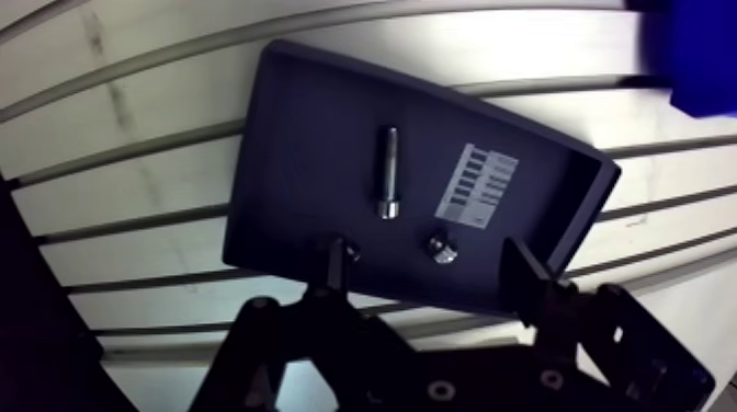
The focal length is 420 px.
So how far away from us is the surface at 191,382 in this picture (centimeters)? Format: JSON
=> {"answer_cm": 32.4}
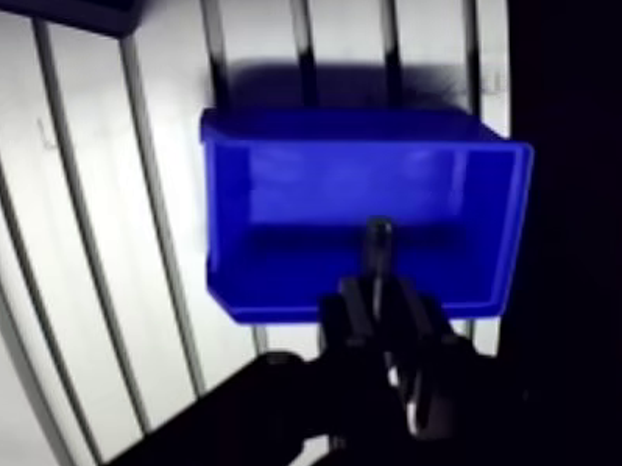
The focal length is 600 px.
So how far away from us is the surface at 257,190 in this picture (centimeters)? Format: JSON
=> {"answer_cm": 36.0}
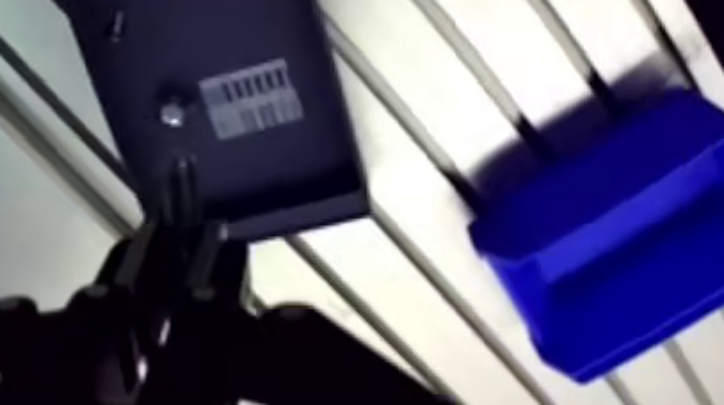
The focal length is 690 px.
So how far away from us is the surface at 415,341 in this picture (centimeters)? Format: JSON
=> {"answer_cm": 44.9}
